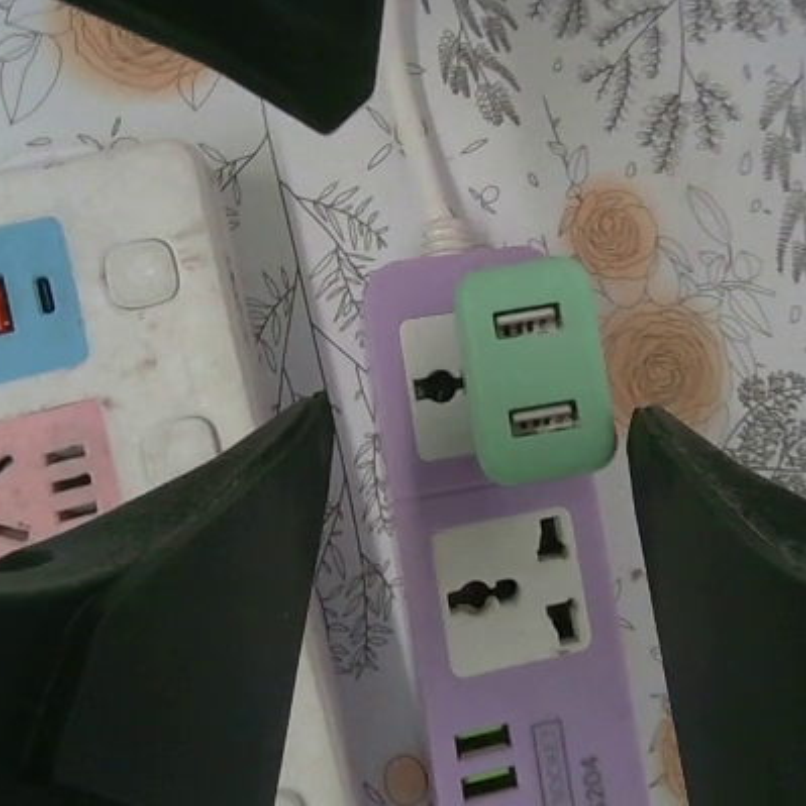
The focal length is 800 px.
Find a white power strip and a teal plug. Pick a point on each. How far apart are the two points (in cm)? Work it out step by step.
White power strip: at (51, 316), depth ≈ 17.5 cm
Teal plug: at (536, 380), depth ≈ 14.4 cm
Offset in the image plane ≈ 10.6 cm
Depth offset = 17.5 - 14.4 = 3.1 cm
Straight-line distance = √(offset in the image plane² + depth offset²) = √(10.6² + 3.1²) = 11.0 cm
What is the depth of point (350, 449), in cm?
21.2
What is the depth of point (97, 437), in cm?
17.4
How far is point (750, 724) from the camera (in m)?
0.079
